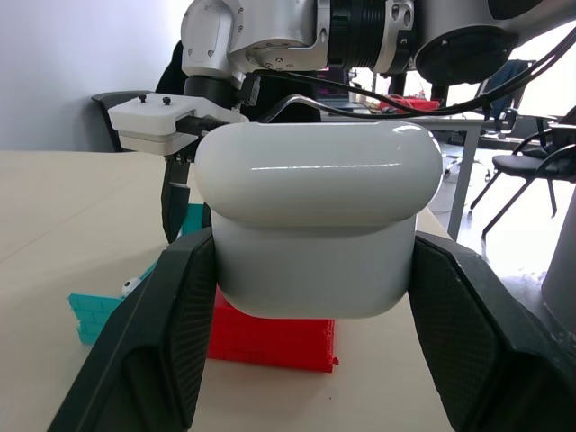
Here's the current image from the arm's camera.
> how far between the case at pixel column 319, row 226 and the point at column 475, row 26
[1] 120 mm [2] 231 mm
[2] 231 mm
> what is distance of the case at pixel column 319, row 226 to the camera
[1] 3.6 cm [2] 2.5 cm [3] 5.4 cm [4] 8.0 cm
[4] 8.0 cm
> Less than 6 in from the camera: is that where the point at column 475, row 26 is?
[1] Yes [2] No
[2] No
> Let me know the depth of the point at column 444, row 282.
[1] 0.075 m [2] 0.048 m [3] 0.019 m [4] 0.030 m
[1] 0.075 m
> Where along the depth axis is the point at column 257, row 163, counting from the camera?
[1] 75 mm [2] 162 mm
[1] 75 mm
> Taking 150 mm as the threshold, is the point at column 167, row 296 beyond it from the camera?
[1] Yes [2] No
[2] No
